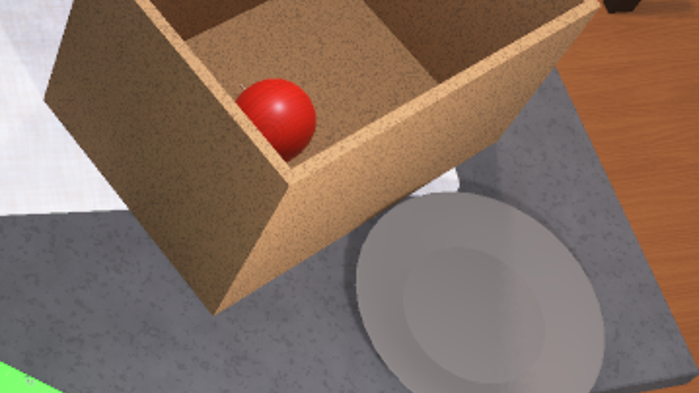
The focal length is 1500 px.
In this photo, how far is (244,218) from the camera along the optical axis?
1.20 meters

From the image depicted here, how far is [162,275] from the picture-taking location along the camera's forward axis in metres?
1.31

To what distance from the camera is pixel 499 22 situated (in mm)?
1437

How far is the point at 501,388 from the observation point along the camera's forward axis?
53.89 inches

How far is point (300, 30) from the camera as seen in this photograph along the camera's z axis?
1513 millimetres

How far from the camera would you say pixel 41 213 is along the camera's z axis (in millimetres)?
1304
